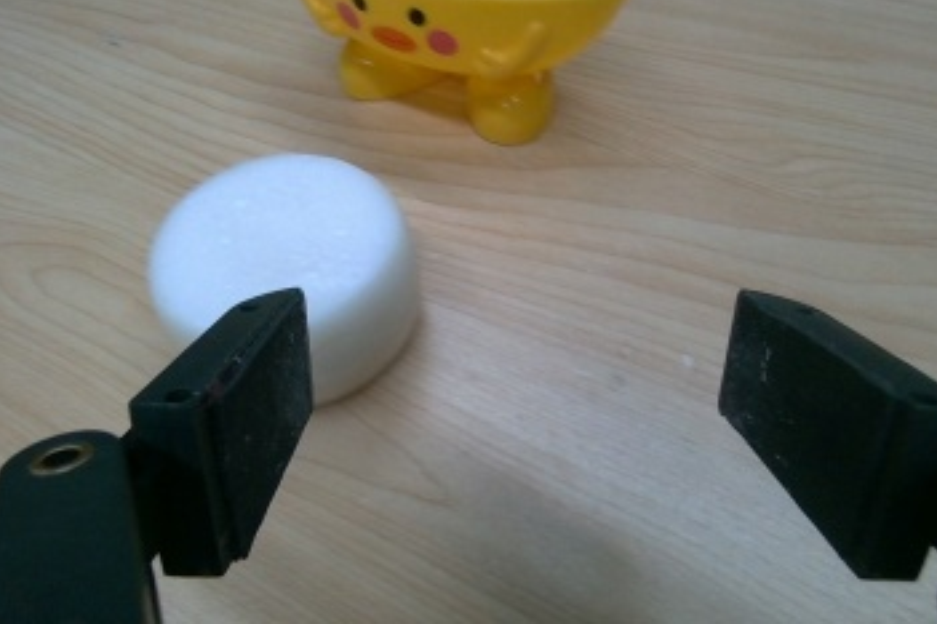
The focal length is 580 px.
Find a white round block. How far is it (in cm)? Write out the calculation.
Position in the image: (292, 222)
Edges: (172, 213), (411, 318)
Span in pixels = √((411 - 172)² + (318 - 213)²) = 261 px
Actual span ≈ 6.5 cm
Distance from the camera = focal length × actual span / span in pixels = 580 × 6.5 / 261 = 14.4 cm
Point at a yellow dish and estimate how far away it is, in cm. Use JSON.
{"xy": [495, 33], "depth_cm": 17.2}
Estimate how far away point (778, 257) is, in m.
0.176
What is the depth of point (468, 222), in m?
0.189
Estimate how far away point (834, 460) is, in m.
0.071
